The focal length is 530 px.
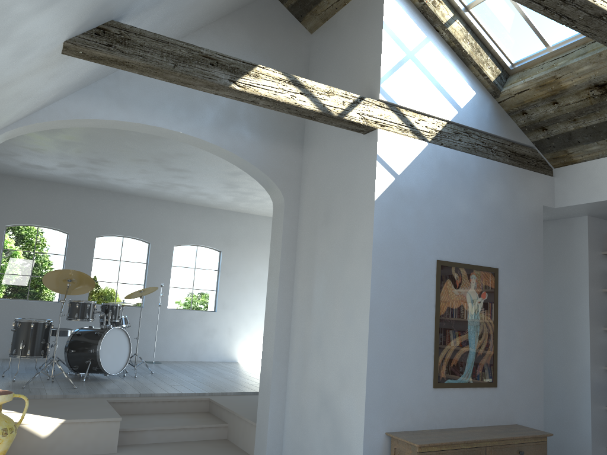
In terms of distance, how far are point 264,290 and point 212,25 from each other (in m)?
6.46

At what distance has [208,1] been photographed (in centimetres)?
429

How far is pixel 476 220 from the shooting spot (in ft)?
15.5

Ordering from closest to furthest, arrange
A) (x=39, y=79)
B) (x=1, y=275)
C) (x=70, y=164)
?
(x=39, y=79), (x=70, y=164), (x=1, y=275)

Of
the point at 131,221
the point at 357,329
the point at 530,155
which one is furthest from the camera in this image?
the point at 131,221

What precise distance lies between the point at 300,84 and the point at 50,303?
6.77 m

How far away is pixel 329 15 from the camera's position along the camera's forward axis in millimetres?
5240

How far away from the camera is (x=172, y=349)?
9.64 metres

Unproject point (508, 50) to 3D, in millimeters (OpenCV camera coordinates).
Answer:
(1892, -1630, 4843)

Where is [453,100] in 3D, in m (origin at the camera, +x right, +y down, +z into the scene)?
(1.35, -1.14, 4.72)

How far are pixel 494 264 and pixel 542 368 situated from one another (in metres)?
1.12

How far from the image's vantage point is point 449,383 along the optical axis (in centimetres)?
434

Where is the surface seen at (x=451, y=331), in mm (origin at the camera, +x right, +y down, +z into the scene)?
(1245, 876, 4426)

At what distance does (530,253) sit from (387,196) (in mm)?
1749

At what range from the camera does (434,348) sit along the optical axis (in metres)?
4.32

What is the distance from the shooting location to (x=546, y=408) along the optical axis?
222 inches

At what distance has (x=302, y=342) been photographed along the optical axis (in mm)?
4881

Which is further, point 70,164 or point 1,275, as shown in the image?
point 1,275

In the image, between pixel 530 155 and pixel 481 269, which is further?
pixel 530 155

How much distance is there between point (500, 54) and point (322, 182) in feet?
6.62

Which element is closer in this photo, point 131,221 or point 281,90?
point 281,90

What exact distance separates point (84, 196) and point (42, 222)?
800mm

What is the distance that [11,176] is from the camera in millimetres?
8663
